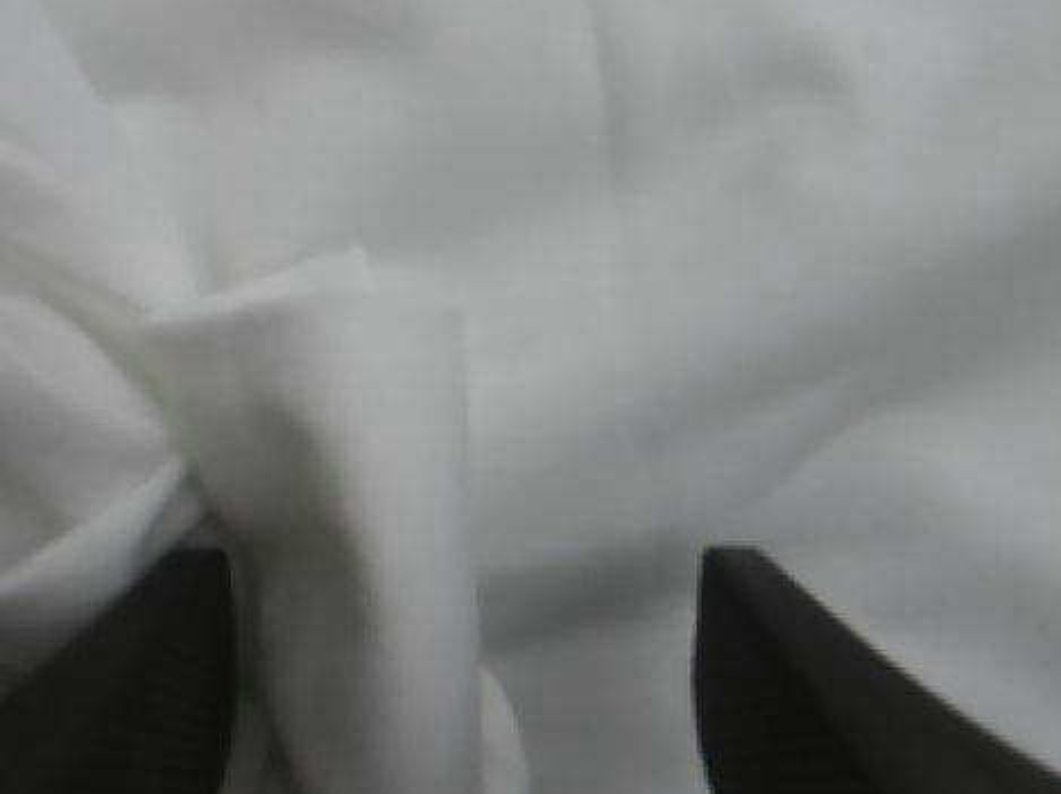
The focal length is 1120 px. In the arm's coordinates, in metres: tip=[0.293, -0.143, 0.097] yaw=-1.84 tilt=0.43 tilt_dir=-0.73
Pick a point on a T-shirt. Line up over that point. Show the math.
T-shirt: pixel (338, 435)
Going straight down, the gripper lands at: (449, 597)
Offset right in the picture ≈ -0.013 m
Offset up in the picture ≈ 0.021 m
Picture right, in the arm's axes = (cos(yaw), sin(yaw)) = (cos(-1.84), sin(-1.84)) = (-0.266, -0.964)
Picture up, in the arm's axes = (-sin(yaw), cos(yaw)) = (0.964, -0.266)
Move = offset right × picture right + offset up × picture up = -0.013 × (-0.266, -0.964) + 0.021 × (0.964, -0.266) = (0.024, 0.007) m
New position = tip + move = (0.293, -0.143) + (0.024, 0.007) = (0.317, -0.136) m
Distance to move = √(0.024² + 0.007²) = 0.025 m
Lined up already (within 0.02 m)? 0.025 ≥ 0.02, so no
